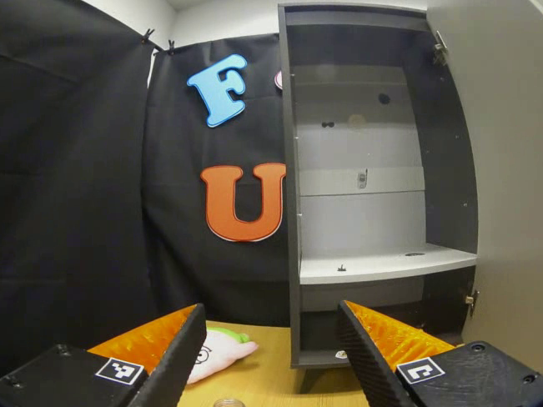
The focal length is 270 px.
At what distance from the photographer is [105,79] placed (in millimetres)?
705

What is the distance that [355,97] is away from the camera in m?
0.651

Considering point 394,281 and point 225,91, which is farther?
point 225,91

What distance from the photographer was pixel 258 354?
24.60 inches

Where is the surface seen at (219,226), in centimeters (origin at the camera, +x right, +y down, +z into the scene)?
(-17.0, 8.7, 86.5)

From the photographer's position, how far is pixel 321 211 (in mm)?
668

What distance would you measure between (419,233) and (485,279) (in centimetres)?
30.2

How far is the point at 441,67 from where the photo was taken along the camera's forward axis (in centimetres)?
42.5

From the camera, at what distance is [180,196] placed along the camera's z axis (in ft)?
2.942

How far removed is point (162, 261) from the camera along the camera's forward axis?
918 mm

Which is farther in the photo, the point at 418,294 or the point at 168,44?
the point at 168,44

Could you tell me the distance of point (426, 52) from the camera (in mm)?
466

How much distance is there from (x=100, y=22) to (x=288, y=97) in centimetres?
86.7

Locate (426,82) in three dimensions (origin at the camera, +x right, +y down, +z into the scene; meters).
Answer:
(0.387, -0.335, 0.519)

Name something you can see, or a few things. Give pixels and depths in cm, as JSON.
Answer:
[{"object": "cabinet", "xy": [369, 178], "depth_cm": 65.1}]

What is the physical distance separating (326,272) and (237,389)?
0.389 m

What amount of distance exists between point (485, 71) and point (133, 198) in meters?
1.053

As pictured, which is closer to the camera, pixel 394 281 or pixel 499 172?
pixel 499 172
